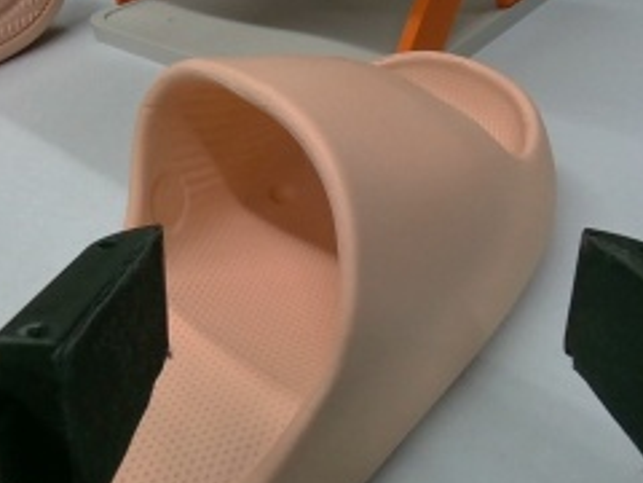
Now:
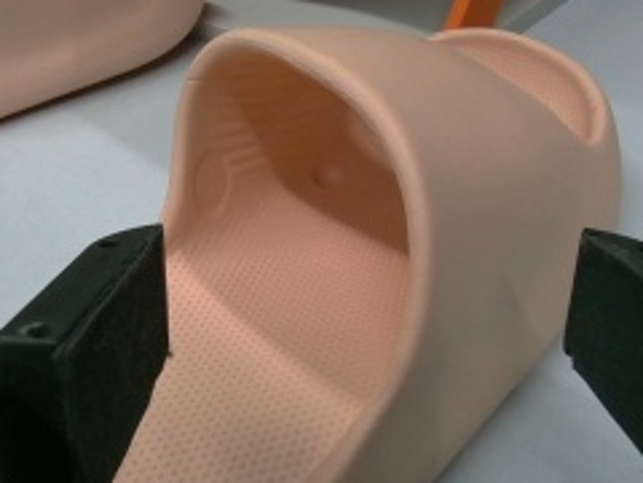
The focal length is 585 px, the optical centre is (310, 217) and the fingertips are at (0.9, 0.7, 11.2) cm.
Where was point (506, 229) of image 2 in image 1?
[435, 237]
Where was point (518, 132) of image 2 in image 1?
[449, 149]
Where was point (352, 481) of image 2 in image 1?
[294, 469]
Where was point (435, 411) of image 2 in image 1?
[375, 403]
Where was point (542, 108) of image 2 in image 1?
[475, 126]
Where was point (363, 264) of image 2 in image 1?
[314, 275]
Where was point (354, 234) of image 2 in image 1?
[308, 248]
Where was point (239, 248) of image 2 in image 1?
[197, 263]
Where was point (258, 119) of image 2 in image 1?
[212, 142]
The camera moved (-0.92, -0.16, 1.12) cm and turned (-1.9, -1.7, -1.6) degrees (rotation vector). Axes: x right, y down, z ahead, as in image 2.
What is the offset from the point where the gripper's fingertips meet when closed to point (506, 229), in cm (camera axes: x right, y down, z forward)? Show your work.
In image 1: (435, 237)
Lens distortion: small
Corrected for the turn = (435, 237) rotated by (1.9, 1.7, 1.6) degrees = (453, 221)
Disparity in x = 453 - 506 = -53 px
Pixels from centre = 453 - 310 = 143 px
Depth = (focal length · move right - pixels from centre · move ahead) / disparity = (585 · (-0.92) - 143 · 1.12) / (-53) = (-538.2 - 160.16) / (-53) = -698.36 / (-53) = 13.2 cm
Right of the camera = (x - centre x) · depth / focal length = (506 - 310) · 13.2 / 585 = 4.4 cm
Down from the camera = (y - centre y) · depth / focal length = (229 - 217) · 13.2 / 585 = 0.3 cm
Offset = (right, down, depth) - fingertips = (4.4, 0.3, 13.2) - (0.9, 0.7, 11.2) = (3.5, -0.4, 2.0) cm
Between the fingers? no
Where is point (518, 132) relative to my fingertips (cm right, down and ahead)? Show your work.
In image 1: (449, 149)
Lens distortion: small
Corrected for the turn = (449, 149) rotated by (1.9, 1.7, 1.6) degrees = (470, 133)
Disparity in x = 470 - 518 = -48 px
Pixels from centre = 470 - 310 = 160 px
Depth = (focal length · move right - pixels from centre · move ahead) / disparity = (585 · (-0.92) - 160 · 1.12) / (-48) = (-538.2 - 179.2) / (-48) = -717.4 / (-48) = 14.9 cm
Right of the camera = (x - centre x) · depth / focal length = (518 - 310) · 14.9 / 585 = 5.3 cm
Down from the camera = (y - centre y) · depth / focal length = (132 - 217) · 14.9 / 585 = -2.2 cm
Offset = (right, down, depth) - fingertips = (5.3, -2.2, 14.9) - (0.9, 0.7, 11.2) = (4.4, -2.9, 3.7) cm
Between the fingers? no
